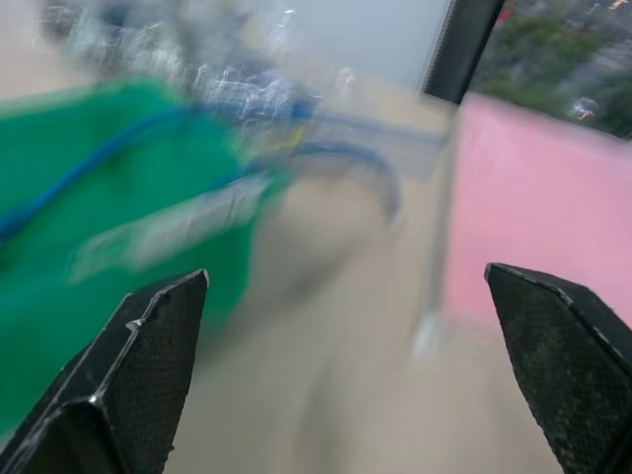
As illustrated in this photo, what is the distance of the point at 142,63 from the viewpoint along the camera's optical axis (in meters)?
0.257

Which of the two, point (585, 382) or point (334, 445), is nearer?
point (585, 382)

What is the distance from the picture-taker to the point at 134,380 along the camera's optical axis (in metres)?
0.062

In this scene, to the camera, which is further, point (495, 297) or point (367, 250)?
point (367, 250)

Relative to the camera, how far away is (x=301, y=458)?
0.135m

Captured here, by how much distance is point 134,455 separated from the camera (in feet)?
0.200

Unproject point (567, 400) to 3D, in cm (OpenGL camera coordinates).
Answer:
(4.6, -3.0, -6.9)

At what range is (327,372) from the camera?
0.162 metres

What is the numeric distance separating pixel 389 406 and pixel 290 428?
1.57 inches

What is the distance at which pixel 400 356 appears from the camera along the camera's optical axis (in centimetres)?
17.1

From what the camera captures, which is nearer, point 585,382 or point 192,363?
point 585,382

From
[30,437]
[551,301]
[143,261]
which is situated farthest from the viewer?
[143,261]

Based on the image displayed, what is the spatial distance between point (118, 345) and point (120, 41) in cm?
27.8

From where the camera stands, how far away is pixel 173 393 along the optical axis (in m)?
0.076

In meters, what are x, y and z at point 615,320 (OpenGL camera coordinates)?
(0.052, -0.014, -0.065)

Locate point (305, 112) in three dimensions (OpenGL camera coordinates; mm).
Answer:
(-3, 78, -245)

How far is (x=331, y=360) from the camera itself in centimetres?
16.7

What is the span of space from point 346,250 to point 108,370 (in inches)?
6.66

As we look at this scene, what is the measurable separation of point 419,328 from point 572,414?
0.383ft

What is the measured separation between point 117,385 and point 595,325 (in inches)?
3.04

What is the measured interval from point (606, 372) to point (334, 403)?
0.108m

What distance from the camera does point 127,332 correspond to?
64mm

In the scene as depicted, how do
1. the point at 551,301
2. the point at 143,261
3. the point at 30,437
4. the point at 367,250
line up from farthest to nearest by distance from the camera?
1. the point at 367,250
2. the point at 143,261
3. the point at 551,301
4. the point at 30,437
